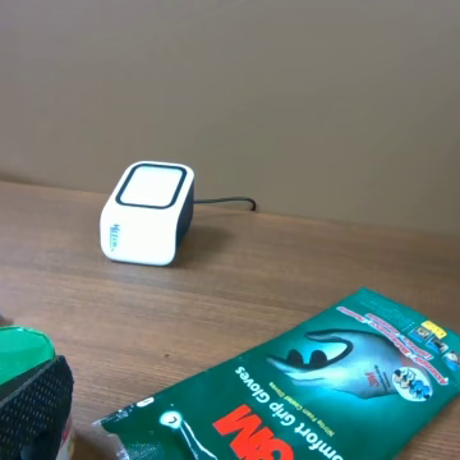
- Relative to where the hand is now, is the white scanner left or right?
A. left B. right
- A.
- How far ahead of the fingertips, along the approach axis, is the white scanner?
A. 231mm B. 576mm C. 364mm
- C.
